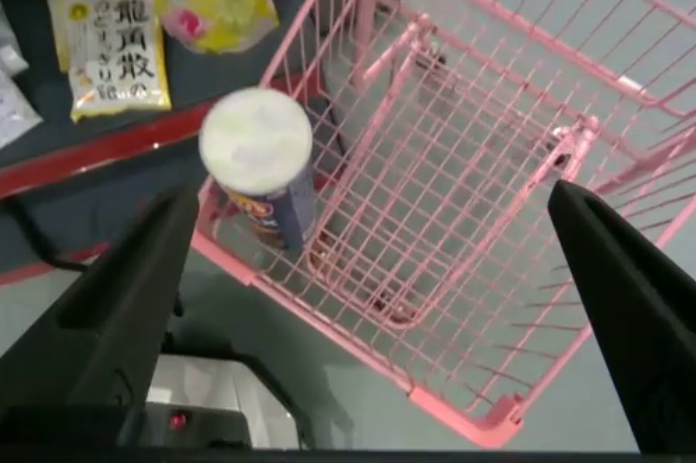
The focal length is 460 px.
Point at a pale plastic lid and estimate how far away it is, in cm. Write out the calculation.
Pixel: (255, 140)
Opposite edges: (200, 141), (311, 141)
Size in the image = 311 - 200 = 111 px
Physical size ≈ 6.5 cm
Distance = focal length × physical size / size in the image = 460 × 6.5 / 111 = 26.9 cm
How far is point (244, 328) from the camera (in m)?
1.07
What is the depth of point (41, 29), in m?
0.62
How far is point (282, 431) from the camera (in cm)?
85.4
